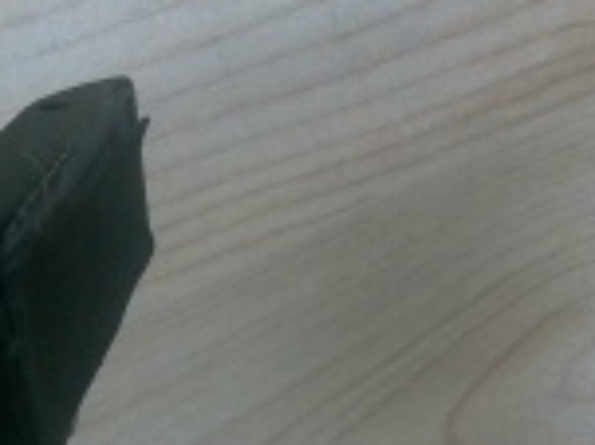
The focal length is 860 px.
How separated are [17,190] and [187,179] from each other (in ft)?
0.25

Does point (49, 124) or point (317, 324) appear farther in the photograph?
point (317, 324)

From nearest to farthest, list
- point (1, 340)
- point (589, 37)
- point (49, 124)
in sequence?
point (1, 340)
point (49, 124)
point (589, 37)

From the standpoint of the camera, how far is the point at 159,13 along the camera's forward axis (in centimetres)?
16.1

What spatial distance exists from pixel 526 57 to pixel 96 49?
80 mm

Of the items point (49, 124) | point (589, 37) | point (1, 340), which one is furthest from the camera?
point (589, 37)

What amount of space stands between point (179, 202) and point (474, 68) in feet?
0.19

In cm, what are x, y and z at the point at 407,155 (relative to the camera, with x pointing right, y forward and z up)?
(2.0, 15.4, 1.2)

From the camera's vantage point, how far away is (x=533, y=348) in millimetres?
149

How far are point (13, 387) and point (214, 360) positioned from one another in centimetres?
7.9

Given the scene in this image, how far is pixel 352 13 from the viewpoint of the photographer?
0.512ft

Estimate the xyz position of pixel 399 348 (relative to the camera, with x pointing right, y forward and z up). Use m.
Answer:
(0.018, 0.152, -0.022)

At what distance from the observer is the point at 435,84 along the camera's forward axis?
15.4 cm

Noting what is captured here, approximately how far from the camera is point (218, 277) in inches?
6.19

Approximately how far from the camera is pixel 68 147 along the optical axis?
0.09 m

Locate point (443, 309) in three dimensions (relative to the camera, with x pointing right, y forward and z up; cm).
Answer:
(2.6, 15.2, -1.5)

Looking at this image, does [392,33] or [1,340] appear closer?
[1,340]

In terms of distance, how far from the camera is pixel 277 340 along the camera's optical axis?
15.5 centimetres

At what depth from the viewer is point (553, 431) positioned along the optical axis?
148 mm

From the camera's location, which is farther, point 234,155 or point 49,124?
point 234,155

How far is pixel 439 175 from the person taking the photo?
0.15 meters
